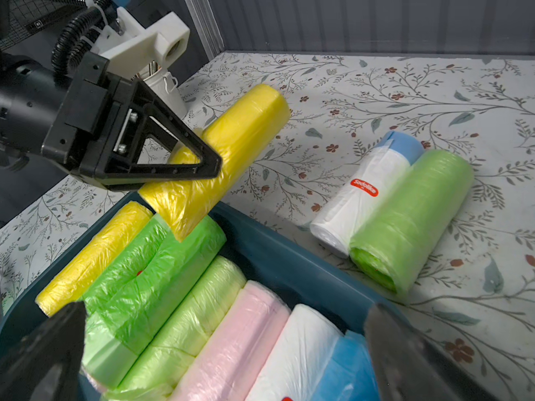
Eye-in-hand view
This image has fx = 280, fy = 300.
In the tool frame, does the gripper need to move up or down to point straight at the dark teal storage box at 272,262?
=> down
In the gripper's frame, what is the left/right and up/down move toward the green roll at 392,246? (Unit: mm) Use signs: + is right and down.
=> [+134, +76]
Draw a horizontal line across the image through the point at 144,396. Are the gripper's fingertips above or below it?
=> above
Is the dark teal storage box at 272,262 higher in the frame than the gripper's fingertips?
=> yes
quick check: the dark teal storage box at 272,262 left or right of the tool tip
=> right
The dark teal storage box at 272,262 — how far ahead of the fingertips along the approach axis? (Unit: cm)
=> 14.3
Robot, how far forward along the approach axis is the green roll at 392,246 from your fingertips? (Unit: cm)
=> 11.7
